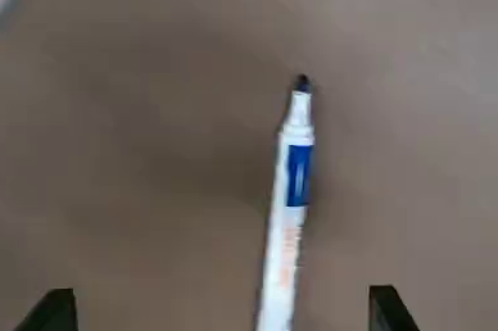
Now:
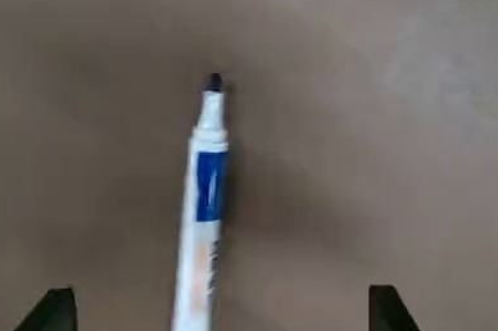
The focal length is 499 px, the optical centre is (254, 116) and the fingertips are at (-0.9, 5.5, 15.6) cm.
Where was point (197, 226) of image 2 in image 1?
[285, 210]
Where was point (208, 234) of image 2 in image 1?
[295, 218]
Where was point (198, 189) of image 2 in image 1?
[288, 178]
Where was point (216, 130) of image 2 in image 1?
[304, 126]
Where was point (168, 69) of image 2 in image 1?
[260, 71]
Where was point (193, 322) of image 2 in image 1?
[280, 295]
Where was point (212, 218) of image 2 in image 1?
[299, 204]
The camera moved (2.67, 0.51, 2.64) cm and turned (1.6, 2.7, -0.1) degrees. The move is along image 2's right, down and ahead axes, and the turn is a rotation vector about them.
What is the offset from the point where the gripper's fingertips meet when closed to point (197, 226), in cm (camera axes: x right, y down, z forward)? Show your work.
Same point in image 1: (285, 210)
Lens distortion: small
With the camera's turn undone = (285, 210) rotated by (-1.6, -2.7, 0.1) degrees = (261, 224)
Shift in x = 261 − 197 = 64 px
Pixels from centre = 261 − 254 = 7 px
Depth = (focal length × move right − pixels from centre × move ahead) ÷ shift = (499 × 2.67 − 7 × 2.64) ÷ 64 = (1332.33 − 18.48) ÷ 64 = 1313.85 ÷ 64 = 20.5 cm
Right of the camera = (x − centre x) × depth ÷ focal length = (197 − 254) × 20.5 ÷ 499 = -2.3 cm
Down from the camera = (y − centre y) × depth ÷ focal length = (226 − 116) × 20.5 ÷ 499 = 4.5 cm
From the fingertips = (right, down, depth) − fingertips = (-2.3, 4.5, 20.5) − (-0.9, 5.5, 15.6) = (-1.4, -1.0, 4.9) cm
Between the fingers? no
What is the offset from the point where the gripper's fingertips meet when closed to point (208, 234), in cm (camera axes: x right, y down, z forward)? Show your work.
Same point in image 1: (295, 218)
Lens distortion: small
With the camera's turn undone = (295, 218) rotated by (-1.6, -2.7, 0.1) degrees = (271, 232)
Shift in x = 271 − 208 = 63 px
Pixels from centre = 271 − 254 = 17 px
Depth = (focal length × move right − pixels from centre × move ahead) ÷ shift = (499 × 2.67 − 17 × 2.64) ÷ 63 = (1332.33 − 44.88) ÷ 63 = 1287.45 ÷ 63 = 20.4 cm
Right of the camera = (x − centre x) × depth ÷ focal length = (208 − 254) × 20.4 ÷ 499 = -1.9 cm
Down from the camera = (y − centre y) × depth ÷ focal length = (234 − 116) × 20.4 ÷ 499 = 4.8 cm
From the fingertips = (right, down, depth) − fingertips = (-1.9, 4.8, 20.4) − (-0.9, 5.5, 15.6) = (-1.0, -0.7, 4.8) cm
Between the fingers? no
